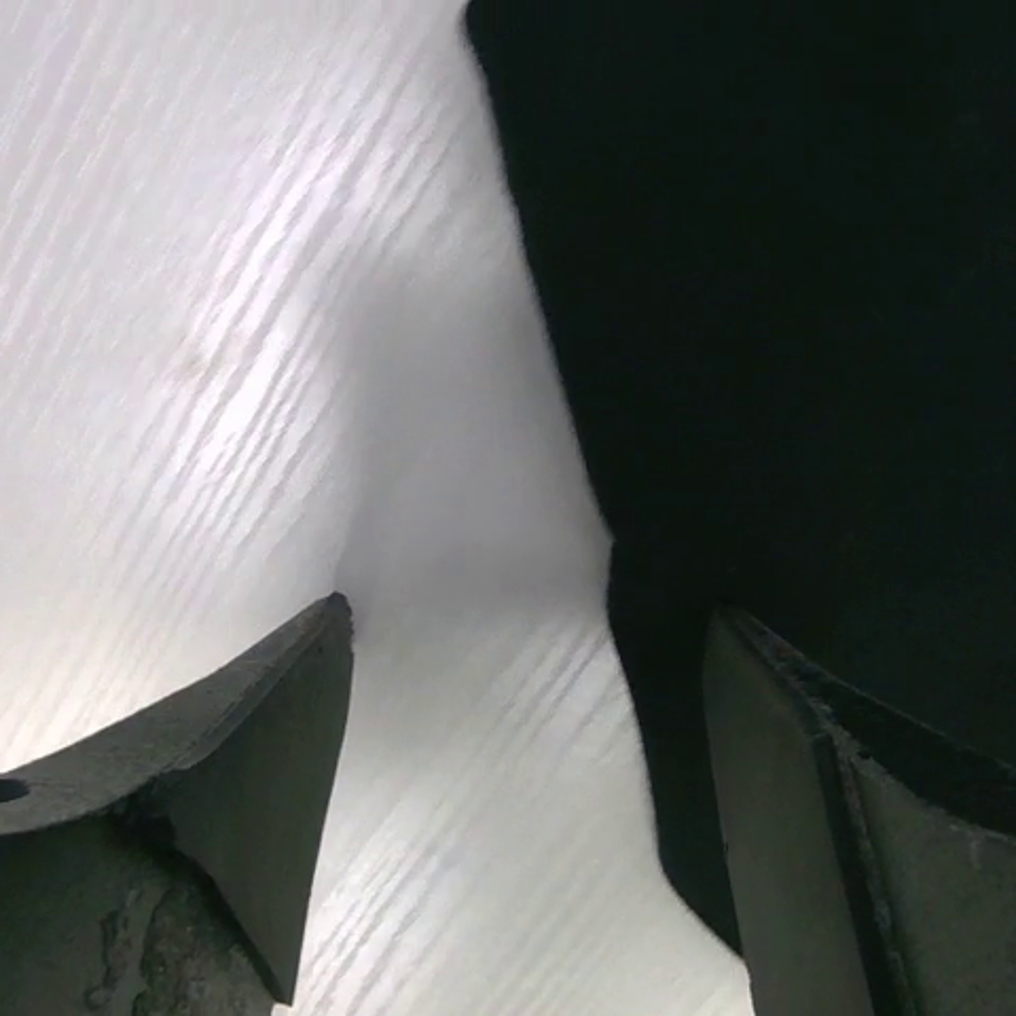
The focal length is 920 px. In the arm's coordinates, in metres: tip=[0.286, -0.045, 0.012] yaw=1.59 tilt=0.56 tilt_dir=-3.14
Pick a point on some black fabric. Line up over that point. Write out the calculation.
Black fabric: pixel (974, 252)
Spot straight below the gripper: (524, 610)
Gap right in the picture ~ 0.065 m
Gap up in the picture ~ 0.060 m
Picture right, in the arm's axes = (cos(yaw), sin(yaw)) = (cos(1.59), sin(1.59)) = (-0.019, 1.000)
Picture up, in the arm's axes = (-sin(yaw), cos(yaw)) = (-1.000, -0.019)
Move = gap right * picture right + gap up * picture up = 0.065 * (-0.019, 1.000) + 0.060 * (-1.000, -0.019) = (-0.061, 0.064) m
New position = tip + move = (0.286, -0.045) + (-0.061, 0.064) = (0.225, 0.019) m
Distance to move = sqrt((-0.061)**2 + 0.064**2) = 0.088 m
Lined up to begin with (within 0.02 m)? 0.088 >= 0.02, so no
